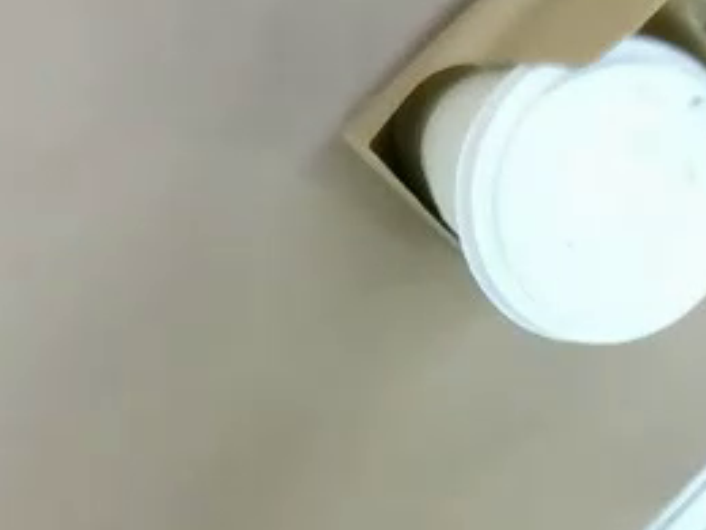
**Would you say point (x=6, y=300) is behind point (x=617, y=93), depth-wise, from the camera's view? Answer yes or no.**
yes

**how far is it point (x=61, y=93) to point (x=205, y=496)**
It comes to 7.8 inches.

**Where along the depth axis is point (x=205, y=496), counting from the camera?**
It's 18.0 inches away.

**how far away is point (x=539, y=216) from the camera in this shot**
About 10.6 inches.

**Give the depth of point (x=405, y=506) relative to the camera.**
The depth is 18.5 inches.

**What's the distance to point (x=61, y=93) from the camera position?**
I'd say 16.4 inches.

